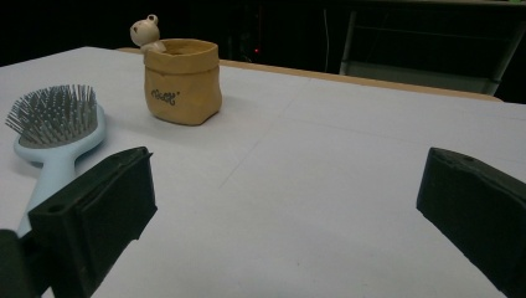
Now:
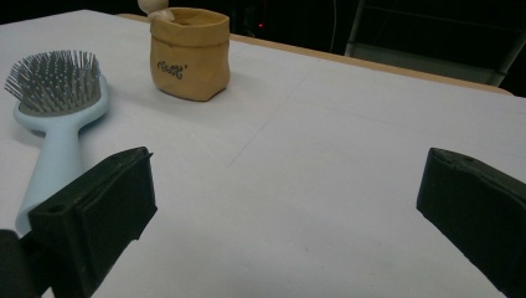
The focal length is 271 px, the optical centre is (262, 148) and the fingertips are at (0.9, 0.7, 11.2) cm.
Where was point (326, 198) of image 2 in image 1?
[319, 212]
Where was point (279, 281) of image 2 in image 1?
[271, 297]
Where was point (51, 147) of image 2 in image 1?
[48, 176]
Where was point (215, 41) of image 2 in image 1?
[205, 68]
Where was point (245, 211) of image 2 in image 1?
[236, 229]
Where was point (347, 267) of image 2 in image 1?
[340, 280]
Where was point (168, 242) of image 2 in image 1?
[160, 263]
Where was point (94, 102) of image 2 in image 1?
[91, 132]
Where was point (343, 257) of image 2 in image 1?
[335, 270]
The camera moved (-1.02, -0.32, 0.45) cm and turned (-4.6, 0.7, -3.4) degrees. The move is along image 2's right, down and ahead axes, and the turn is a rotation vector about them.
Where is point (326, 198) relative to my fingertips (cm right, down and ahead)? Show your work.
Match in image 1: (319, 212)
Lens distortion: small
Without the rotation = (319, 212) rotated by (4.6, -0.7, 3.4) degrees = (311, 192)
Parallax in x = 311 - 326 = -15 px
Pixels from centre = 311 - 262 = 49 px
Depth = (focal length × move right - pixels from centre × move ahead) / parallax = (271 × (-1.02) - 49 × 0.45) / (-15) = (-276.42 - 22.05) / (-15) = -298.47 / (-15) = 19.9 cm
Right of the camera = (x - centre x) × depth / focal length = (326 - 262) × 19.9 / 271 = 4.7 cm
Down from the camera = (y - centre y) × depth / focal length = (198 - 148) × 19.9 / 271 = 3.7 cm
Offset = (right, down, depth) - fingertips = (4.7, 3.7, 19.9) - (0.9, 0.7, 11.2) = (3.8, 3.0, 8.7) cm
Between the fingers? no
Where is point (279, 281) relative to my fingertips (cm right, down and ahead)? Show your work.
Match in image 1: (271, 297)
Lens distortion: small
Without the rotation = (271, 297) rotated by (4.6, -0.7, 3.4) degrees = (260, 270)
Parallax in x = 260 - 279 = -19 px
Pixels from centre = 260 - 262 = -2 px
Depth = (focal length × move right - pixels from centre × move ahead) / parallax = (271 × (-1.02) - (-2) × 0.45) / (-19) = (-276.42 - (-0.9)) / (-19) = -275.52 / (-19) = 14.5 cm
Right of the camera = (x - centre x) × depth / focal length = (279 - 262) × 14.5 / 271 = 0.9 cm
Down from the camera = (y - centre y) × depth / focal length = (281 - 148) × 14.5 / 271 = 7.1 cm
Offset = (right, down, depth) - fingertips = (0.9, 7.1, 14.5) - (0.9, 0.7, 11.2) = (0.0, 6.4, 3.3) cm
Between the fingers? no
